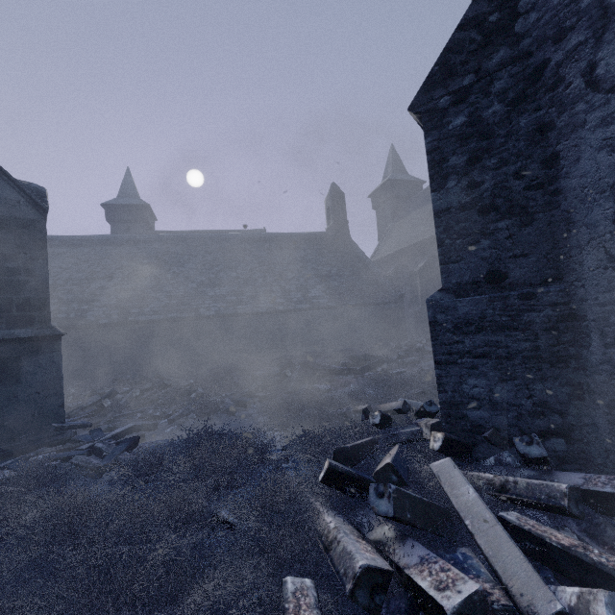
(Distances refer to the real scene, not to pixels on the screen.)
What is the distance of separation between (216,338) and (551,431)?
14.7 metres

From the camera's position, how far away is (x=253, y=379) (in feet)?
33.0

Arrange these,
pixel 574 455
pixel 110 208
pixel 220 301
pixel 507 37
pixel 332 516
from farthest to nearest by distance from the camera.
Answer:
pixel 110 208
pixel 220 301
pixel 507 37
pixel 574 455
pixel 332 516

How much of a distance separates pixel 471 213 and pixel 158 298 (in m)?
16.1

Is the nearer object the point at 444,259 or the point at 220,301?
the point at 444,259

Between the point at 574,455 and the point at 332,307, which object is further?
the point at 332,307

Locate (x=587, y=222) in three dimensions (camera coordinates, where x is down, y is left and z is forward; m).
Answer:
(-0.80, -2.64, 2.90)

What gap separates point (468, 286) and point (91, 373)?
54.0ft

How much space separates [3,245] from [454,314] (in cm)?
791

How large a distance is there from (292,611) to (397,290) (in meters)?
18.1

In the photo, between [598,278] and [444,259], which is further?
[444,259]

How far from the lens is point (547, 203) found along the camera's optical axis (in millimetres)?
3227

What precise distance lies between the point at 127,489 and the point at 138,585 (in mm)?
1675

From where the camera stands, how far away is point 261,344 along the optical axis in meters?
16.6

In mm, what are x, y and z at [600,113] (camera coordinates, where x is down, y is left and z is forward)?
(-1732, -2617, 2750)

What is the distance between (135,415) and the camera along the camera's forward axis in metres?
7.63

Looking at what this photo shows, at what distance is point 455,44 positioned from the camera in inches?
144

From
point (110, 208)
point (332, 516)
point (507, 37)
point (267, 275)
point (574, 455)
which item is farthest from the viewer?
point (110, 208)

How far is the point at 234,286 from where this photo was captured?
17891 millimetres

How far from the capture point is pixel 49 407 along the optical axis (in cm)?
595

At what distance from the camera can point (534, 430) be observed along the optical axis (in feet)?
10.8

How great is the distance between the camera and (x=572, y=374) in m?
3.10

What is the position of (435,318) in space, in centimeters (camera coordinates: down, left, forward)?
(14, -162, 388)
